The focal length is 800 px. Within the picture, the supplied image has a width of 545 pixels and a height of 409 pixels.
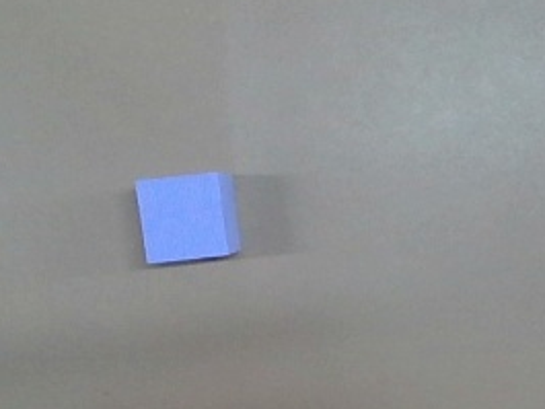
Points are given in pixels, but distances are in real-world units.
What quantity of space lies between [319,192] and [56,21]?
23.8cm

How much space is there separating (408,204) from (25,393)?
34.9 centimetres

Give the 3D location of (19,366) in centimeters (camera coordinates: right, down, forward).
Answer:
(-20.6, 13.4, 66.6)

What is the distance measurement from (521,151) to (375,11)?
0.154 m

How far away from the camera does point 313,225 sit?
634 millimetres

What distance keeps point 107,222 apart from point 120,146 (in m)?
0.060

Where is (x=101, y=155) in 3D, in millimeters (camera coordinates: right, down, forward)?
(-131, -36, 652)

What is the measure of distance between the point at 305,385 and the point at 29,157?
0.282 meters

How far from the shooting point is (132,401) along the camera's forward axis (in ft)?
2.151

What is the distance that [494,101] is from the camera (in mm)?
615

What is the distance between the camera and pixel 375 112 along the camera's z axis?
2.055ft

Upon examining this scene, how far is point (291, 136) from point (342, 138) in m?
0.040

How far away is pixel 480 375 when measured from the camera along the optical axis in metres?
0.621

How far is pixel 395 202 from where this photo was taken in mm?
626

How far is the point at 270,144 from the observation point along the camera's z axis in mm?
636

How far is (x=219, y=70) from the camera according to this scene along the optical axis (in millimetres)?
640

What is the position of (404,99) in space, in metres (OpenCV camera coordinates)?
(0.102, -0.080, 0.623)

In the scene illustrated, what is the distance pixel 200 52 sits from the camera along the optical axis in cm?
64.1
